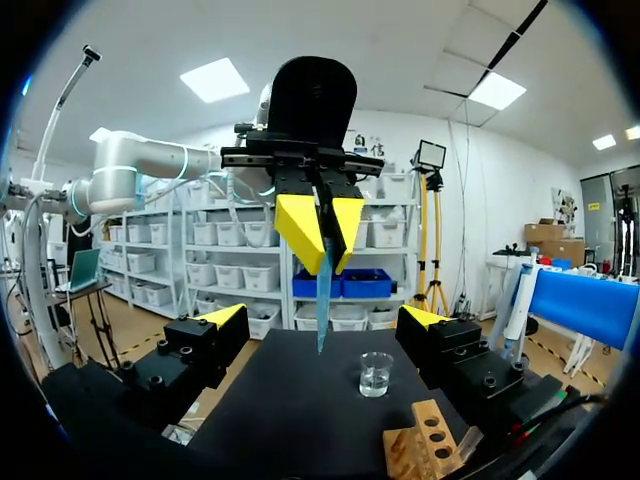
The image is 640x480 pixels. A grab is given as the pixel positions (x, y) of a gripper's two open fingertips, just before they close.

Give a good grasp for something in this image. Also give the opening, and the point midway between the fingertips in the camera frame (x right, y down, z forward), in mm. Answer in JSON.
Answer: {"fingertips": [[354, 370], [396, 372]], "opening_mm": 85, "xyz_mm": [103, 277, 346]}

